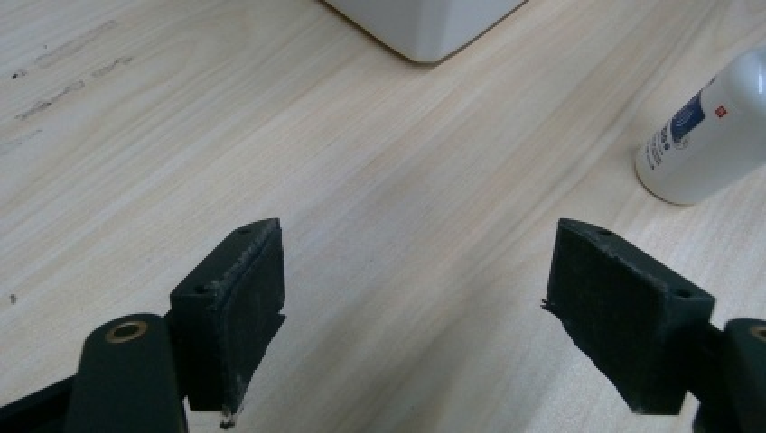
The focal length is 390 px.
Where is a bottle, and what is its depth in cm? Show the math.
Position in the image: (698, 127)
Opposite edges: (689, 99), (754, 167)
Span in pixels = sqrt((754 - 689)**2 + (167 - 99)**2) = 94 px
Real span ~ 2.9 cm
Depth = focal length * real span / span in pixels = 390 * 2.9 / 94 = 12.0 cm
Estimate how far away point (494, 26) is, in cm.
19.1
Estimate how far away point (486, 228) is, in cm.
14.7
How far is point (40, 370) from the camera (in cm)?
12.2
